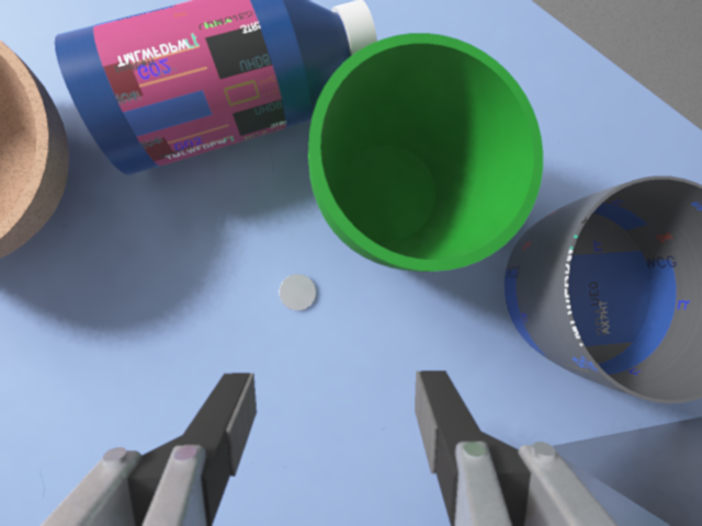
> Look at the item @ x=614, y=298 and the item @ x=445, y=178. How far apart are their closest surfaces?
Approximately 2.9 cm
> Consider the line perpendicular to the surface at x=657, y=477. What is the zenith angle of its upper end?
Approximately 90°
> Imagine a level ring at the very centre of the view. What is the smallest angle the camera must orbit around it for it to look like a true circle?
Approximately 8°
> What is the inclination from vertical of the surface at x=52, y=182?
Approximately 5°
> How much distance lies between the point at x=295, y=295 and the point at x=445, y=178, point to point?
Approximately 10.3 cm
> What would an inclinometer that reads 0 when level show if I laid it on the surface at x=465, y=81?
Approximately 87°
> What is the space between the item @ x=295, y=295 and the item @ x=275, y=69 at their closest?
Approximately 7.2 cm
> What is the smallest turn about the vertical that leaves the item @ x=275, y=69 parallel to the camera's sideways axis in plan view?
Approximately 20°
